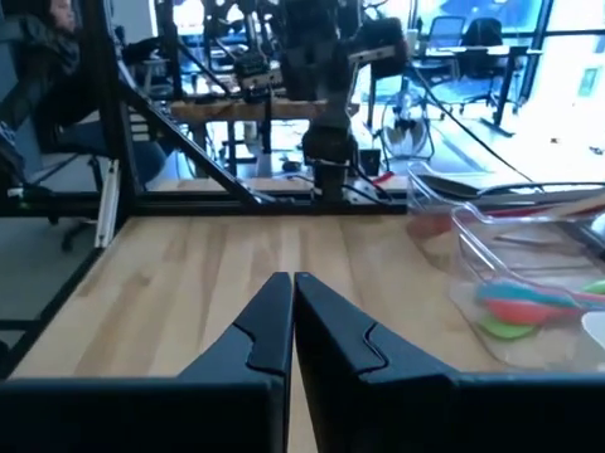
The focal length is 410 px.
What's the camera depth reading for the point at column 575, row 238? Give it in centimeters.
around 63.6 centimeters
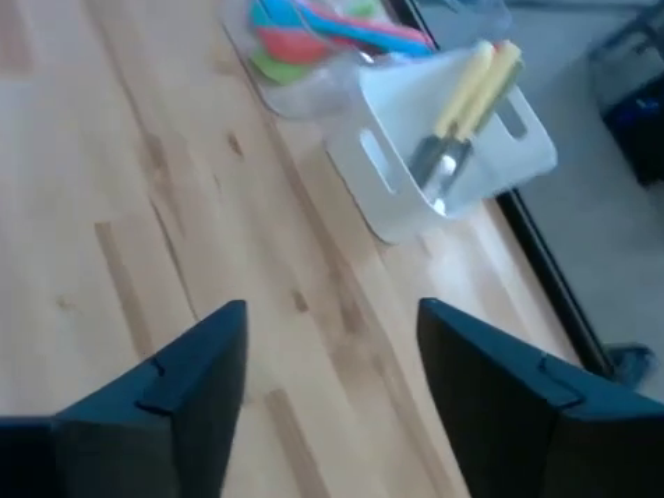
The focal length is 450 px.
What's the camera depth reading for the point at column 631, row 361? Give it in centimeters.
around 48.7 centimeters
